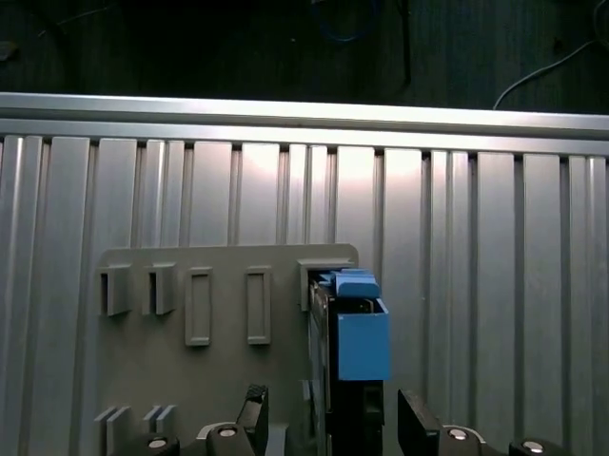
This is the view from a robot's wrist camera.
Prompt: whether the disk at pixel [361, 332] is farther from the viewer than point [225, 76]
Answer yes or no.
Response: No.

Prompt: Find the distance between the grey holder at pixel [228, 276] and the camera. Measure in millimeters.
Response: It's about 298 mm away.

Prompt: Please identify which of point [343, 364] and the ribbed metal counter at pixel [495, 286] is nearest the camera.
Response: Point [343, 364] is closer to the camera.

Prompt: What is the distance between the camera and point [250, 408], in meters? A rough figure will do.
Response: 0.12 m.

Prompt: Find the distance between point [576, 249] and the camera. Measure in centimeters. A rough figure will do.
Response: Maybe 31 cm.

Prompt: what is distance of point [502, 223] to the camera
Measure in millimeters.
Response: Roughly 314 mm.

